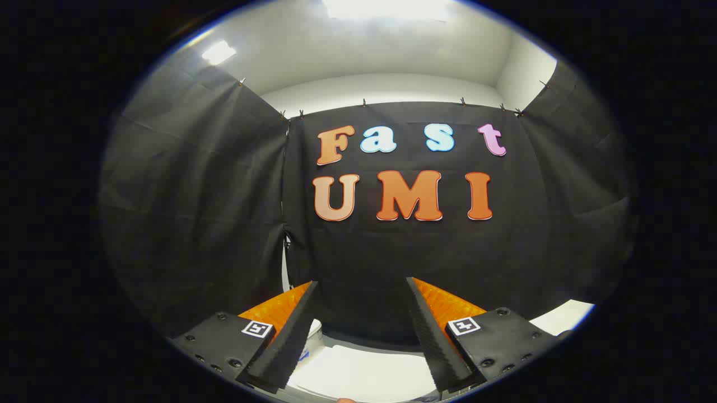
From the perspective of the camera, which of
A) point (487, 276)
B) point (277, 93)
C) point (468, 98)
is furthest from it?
point (277, 93)

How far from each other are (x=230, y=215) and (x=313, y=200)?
1.965 feet

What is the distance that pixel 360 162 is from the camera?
1.21 m

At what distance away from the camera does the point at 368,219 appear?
1142 mm

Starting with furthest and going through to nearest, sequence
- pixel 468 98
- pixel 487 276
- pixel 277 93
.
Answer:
1. pixel 277 93
2. pixel 468 98
3. pixel 487 276

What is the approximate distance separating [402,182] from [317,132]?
84.5cm

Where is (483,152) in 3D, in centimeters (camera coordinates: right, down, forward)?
(83.5, -45.4, 103.3)

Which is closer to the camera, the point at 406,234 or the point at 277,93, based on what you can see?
the point at 406,234

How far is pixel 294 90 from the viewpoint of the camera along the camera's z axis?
61.31 inches

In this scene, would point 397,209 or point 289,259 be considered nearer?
point 397,209

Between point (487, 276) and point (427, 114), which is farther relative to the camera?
point (427, 114)

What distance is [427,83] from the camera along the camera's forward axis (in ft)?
4.04

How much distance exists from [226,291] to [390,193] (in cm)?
128.8

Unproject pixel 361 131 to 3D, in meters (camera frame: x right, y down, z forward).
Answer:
(-0.025, -0.659, 1.256)

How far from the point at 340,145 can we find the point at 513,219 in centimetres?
136.4

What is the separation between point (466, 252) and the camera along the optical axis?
975mm

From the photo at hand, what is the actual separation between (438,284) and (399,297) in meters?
0.27

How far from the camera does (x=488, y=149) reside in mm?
1026

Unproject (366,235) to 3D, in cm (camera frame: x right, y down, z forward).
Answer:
(1.4, 19.3, 113.4)

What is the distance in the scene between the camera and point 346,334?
1.14m

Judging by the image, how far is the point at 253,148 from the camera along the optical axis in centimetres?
110.4

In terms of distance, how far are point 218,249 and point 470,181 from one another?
163.6 centimetres

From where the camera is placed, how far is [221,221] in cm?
85.8
